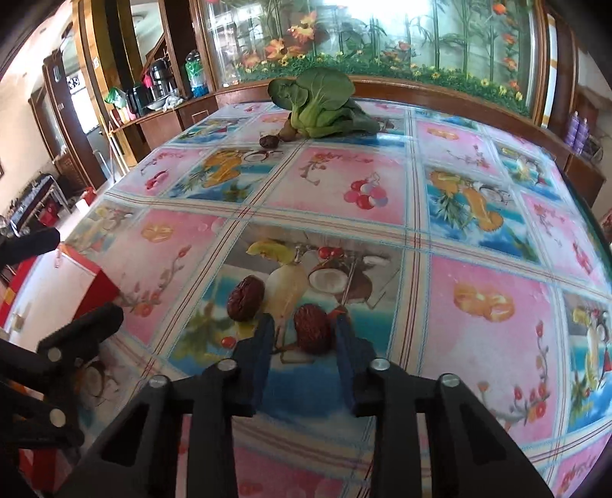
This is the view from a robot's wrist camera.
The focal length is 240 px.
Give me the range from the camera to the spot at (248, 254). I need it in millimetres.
161 mm.

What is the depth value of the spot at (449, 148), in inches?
9.7 in.

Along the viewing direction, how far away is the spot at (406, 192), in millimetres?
189 mm.

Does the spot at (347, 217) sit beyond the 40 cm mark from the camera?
No.

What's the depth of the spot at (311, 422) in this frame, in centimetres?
9.1 cm.

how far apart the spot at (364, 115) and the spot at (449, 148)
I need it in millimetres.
123 mm.

